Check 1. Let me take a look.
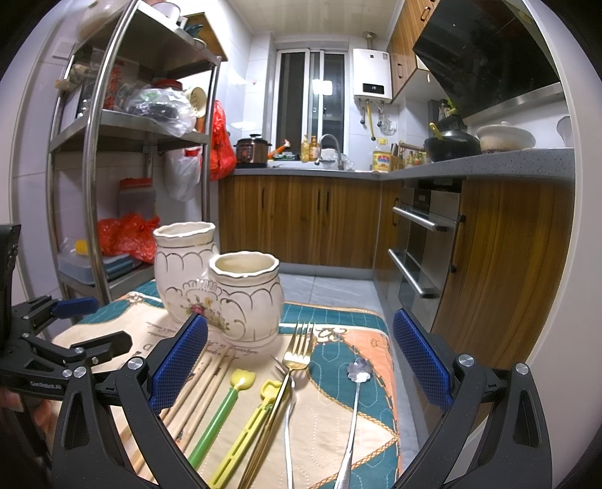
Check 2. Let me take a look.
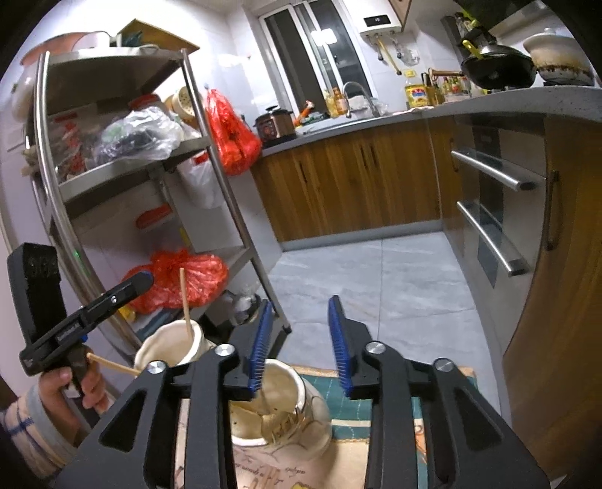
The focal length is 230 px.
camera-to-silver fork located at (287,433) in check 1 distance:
0.146 meters
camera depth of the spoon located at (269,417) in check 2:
0.129 meters
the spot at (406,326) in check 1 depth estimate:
0.093 meters
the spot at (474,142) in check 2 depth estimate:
0.524 meters
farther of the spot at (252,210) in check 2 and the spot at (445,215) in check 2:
the spot at (252,210) in check 2
